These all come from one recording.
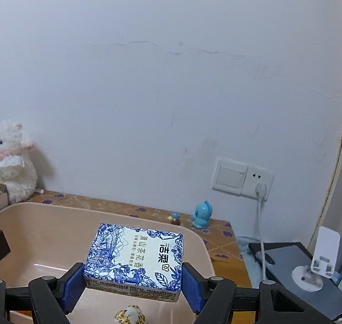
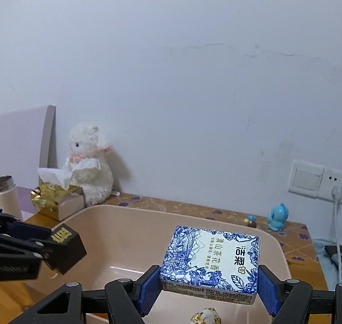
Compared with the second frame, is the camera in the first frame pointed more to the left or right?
Right
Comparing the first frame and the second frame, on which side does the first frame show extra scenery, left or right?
Right
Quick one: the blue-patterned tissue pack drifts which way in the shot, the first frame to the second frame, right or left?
Right
